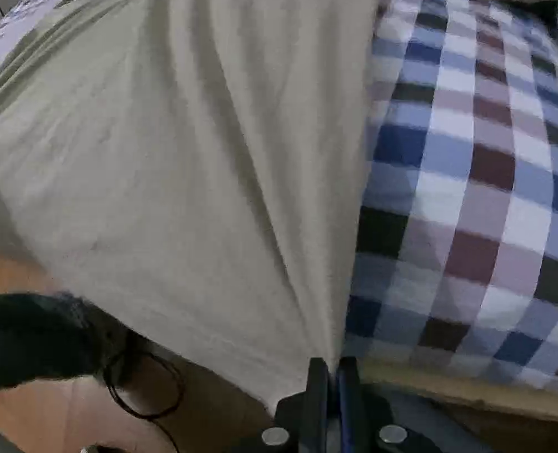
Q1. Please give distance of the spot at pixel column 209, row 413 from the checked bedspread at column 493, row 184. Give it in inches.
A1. Approximately 28.3 inches.

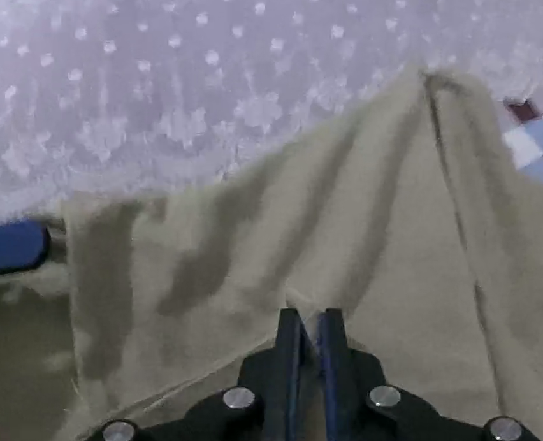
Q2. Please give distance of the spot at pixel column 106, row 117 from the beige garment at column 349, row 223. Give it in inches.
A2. Approximately 5.2 inches.

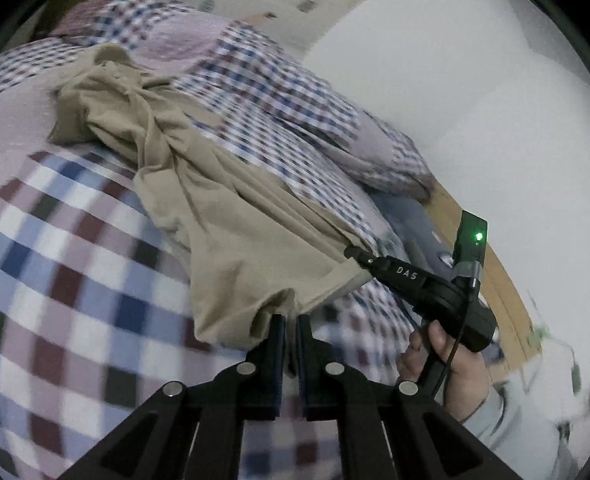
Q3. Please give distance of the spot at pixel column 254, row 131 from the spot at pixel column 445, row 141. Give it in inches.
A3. Approximately 58.6 inches.

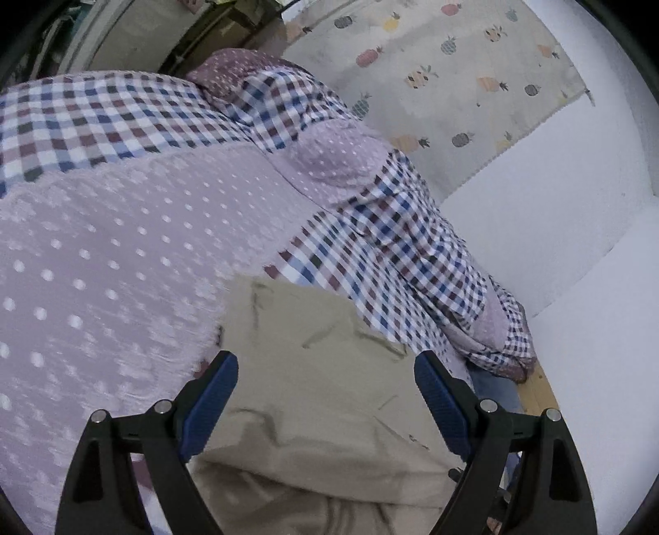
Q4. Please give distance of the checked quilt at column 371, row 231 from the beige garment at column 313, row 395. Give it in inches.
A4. Approximately 21.4 inches.

